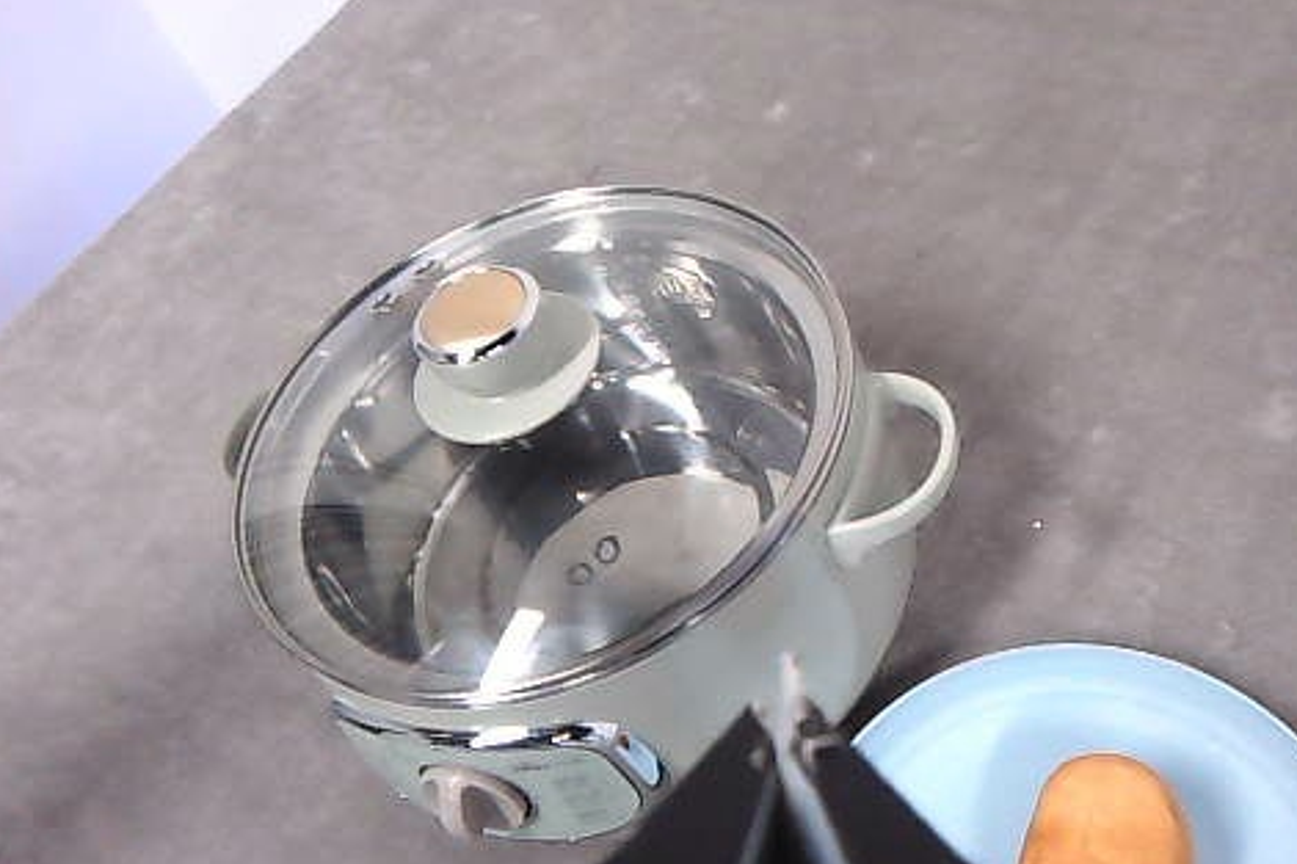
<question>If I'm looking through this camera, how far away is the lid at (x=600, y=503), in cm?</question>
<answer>The lid at (x=600, y=503) sits about 59.4 centimetres away.</answer>
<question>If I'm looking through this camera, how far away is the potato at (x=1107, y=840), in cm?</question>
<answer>The potato at (x=1107, y=840) sits about 39.9 centimetres away.</answer>
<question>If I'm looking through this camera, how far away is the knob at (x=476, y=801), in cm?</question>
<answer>The knob at (x=476, y=801) sits about 42.8 centimetres away.</answer>
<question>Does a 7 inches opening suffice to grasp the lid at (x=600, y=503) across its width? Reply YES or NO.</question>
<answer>NO.</answer>
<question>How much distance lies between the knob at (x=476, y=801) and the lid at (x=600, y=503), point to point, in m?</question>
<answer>Somewhere around 0.195 metres.</answer>
